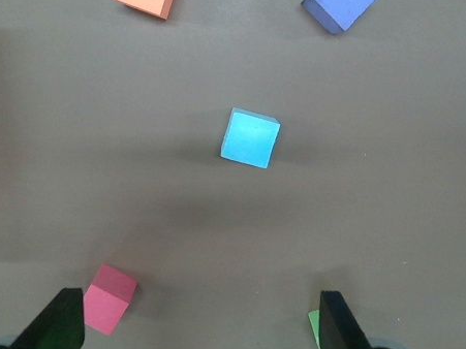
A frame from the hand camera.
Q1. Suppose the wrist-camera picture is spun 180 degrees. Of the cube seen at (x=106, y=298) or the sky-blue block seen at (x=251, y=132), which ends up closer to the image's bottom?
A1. The sky-blue block

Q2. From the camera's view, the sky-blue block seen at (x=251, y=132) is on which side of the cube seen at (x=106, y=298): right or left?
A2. Right

